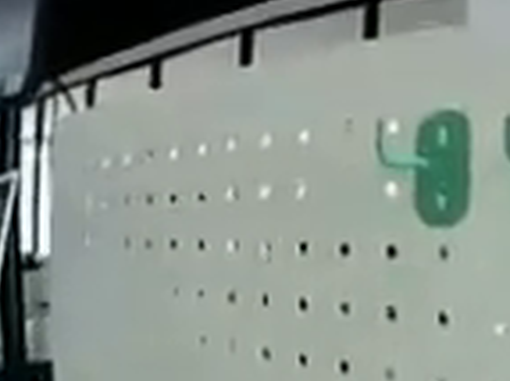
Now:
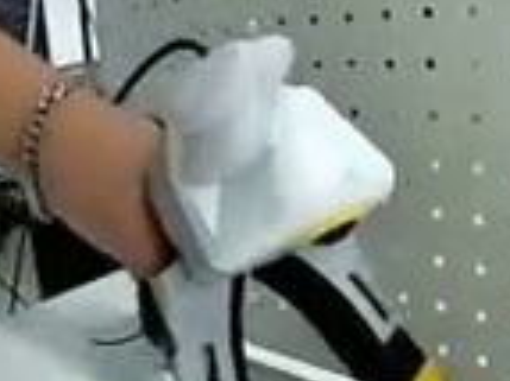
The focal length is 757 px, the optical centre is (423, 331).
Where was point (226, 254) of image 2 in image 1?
out of view
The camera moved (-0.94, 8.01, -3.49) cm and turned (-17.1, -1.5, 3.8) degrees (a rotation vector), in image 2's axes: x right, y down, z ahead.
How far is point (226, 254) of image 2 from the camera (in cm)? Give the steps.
In image 1: out of view, so can't triangulate
Depth ≈ 26.3 cm
